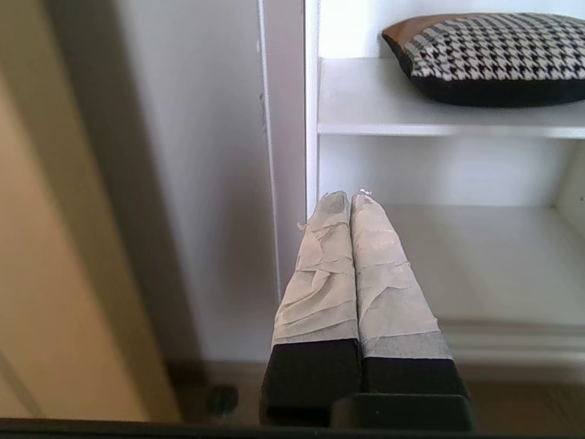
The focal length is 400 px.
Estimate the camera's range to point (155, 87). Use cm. Somewhere near 47.7 cm.
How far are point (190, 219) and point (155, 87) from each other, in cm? The distance is about 19.8 cm.
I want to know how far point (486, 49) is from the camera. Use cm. 62.5 cm.
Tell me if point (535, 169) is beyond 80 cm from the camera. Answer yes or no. Yes
